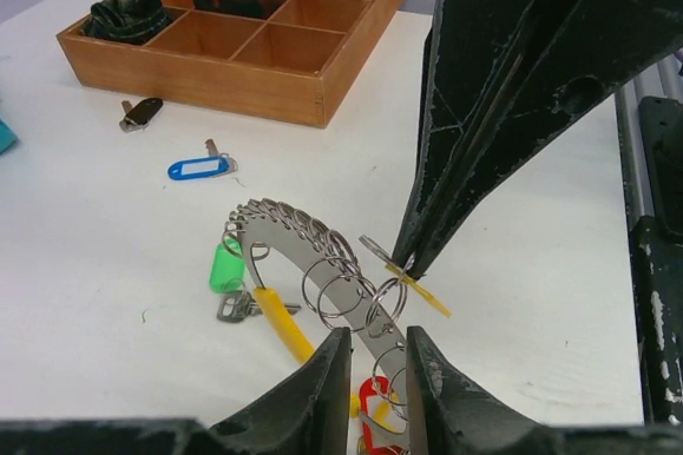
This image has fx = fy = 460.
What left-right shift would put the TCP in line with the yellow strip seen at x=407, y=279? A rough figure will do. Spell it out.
right by one centimetre
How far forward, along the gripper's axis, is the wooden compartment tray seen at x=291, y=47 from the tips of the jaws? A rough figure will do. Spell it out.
thirty-nine centimetres
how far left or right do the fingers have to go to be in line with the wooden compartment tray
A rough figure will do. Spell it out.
left by nine centimetres
